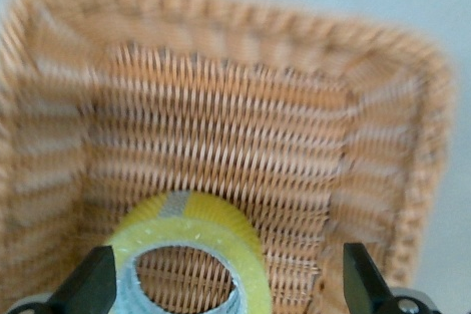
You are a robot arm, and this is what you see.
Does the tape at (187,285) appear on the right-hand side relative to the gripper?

No.

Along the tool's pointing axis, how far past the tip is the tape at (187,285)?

Approximately 4 in.

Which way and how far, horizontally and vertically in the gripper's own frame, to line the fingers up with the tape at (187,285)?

Left by 1 in; down by 3 in.

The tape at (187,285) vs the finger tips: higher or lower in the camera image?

Lower.

